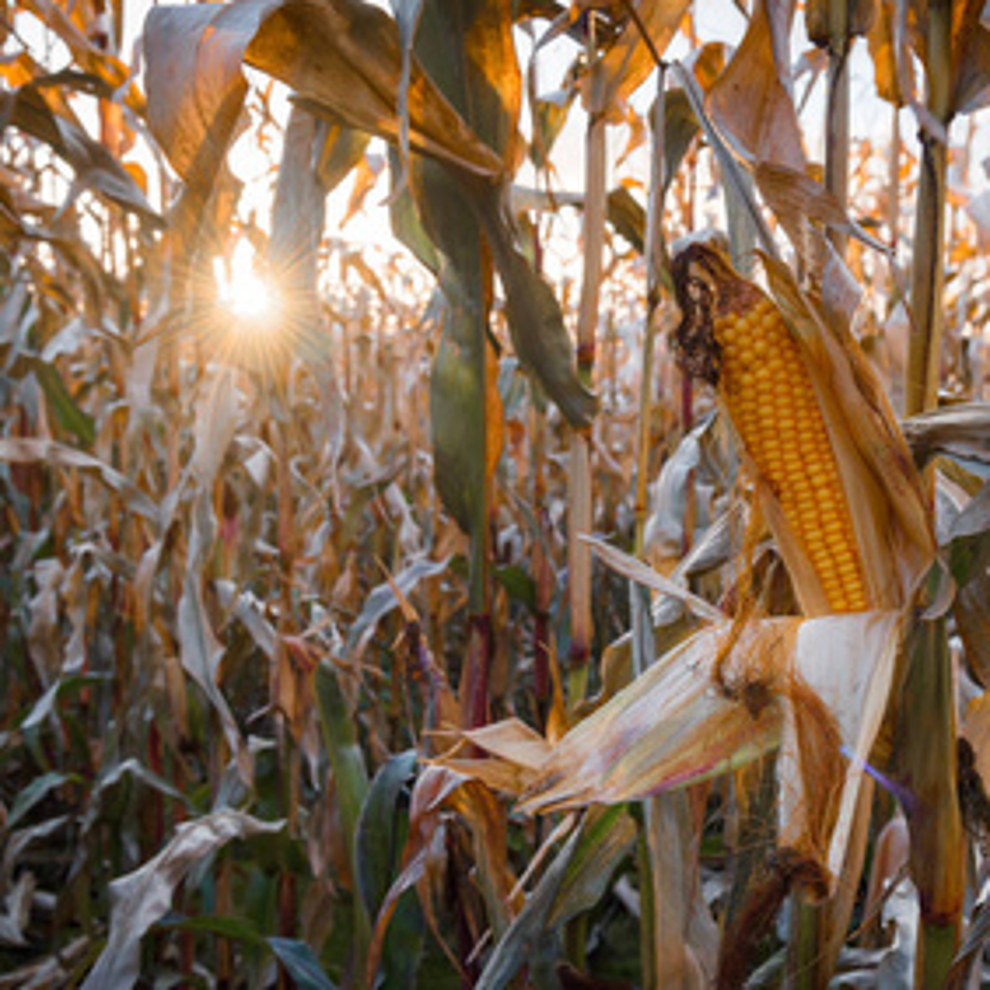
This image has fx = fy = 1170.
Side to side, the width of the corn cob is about 0.04 meters.
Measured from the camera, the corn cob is 0.56 meters away.
